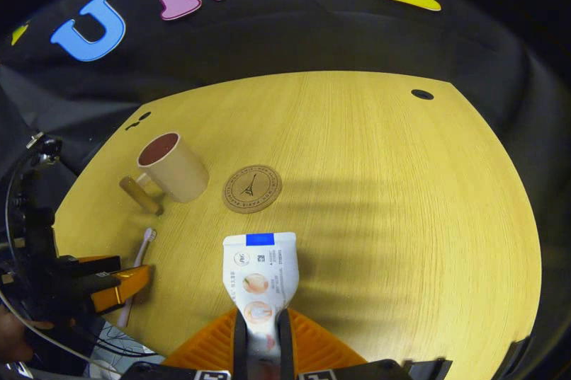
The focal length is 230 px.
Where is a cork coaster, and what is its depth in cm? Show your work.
Location: (251, 191)
Edges: (226, 205), (276, 172)
Span in pixels = sqrt((276 - 226)**2 + (205 - 172)**2) = 60 px
Actual span ~ 9.4 cm
Depth = focal length * actual span / span in pixels = 230 * 9.4 / 60 = 36.0 cm
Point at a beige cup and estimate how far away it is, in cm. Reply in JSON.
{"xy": [169, 164], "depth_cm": 30.2}
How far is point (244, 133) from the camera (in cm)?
43.0
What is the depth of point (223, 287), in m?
0.268
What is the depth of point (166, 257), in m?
0.322
